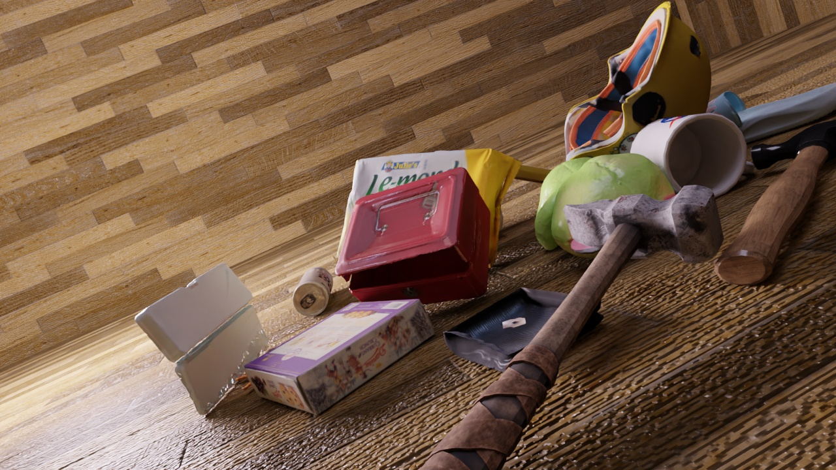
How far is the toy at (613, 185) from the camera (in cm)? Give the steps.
Endpoints: (537, 240), (648, 158)
Real size ≈ 14.6 cm
Apparent size = sqrt((648 - 537)^2 + (240 - 158)^2) = 138 px
Focal length ≈ 600 px
Depth = focal length * real size / apparent size = 600 * 14.6 / 138 = 63.5 cm
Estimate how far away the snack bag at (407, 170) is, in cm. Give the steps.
Endpoints: (347, 200), (501, 206)
Real size ≈ 20.5 cm
Apparent size = sqrt((501 - 347)^2 + (206 - 200)^2) = 154 px
Depth = focal length * real size / apparent size = 600 * 20.5 / 154 = 79.9 cm
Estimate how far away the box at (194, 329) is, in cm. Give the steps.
Endpoints: (154, 302), (221, 400)
Real size ≈ 14.4 cm
Apparent size = sqrt((221 - 154)^2 + (400 - 302)^2) = 119 px
Depth = focal length * real size / apparent size = 600 * 14.4 / 119 = 72.6 cm
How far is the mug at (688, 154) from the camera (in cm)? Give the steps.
Endpoints: (630, 151), (747, 151)
Real size ≈ 13.2 cm
Apparent size = 747 - 630 = 117 px
Depth = focal length * real size / apparent size = 600 * 13.2 / 117 = 67.7 cm
